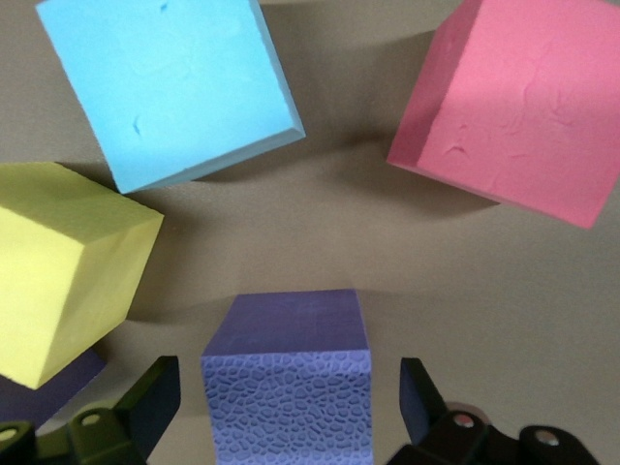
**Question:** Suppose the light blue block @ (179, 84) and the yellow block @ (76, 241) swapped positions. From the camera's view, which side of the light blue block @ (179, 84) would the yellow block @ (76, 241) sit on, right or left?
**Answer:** right

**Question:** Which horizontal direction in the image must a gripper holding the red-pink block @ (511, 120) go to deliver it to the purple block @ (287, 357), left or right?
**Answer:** left

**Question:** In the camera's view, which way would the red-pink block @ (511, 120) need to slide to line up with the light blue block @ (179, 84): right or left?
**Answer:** left

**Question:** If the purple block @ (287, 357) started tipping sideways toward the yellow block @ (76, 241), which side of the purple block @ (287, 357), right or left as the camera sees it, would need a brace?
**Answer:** left

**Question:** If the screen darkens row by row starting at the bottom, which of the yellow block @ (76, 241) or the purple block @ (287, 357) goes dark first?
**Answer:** the purple block

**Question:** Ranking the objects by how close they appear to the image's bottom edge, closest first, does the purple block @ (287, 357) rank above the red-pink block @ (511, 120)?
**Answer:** yes

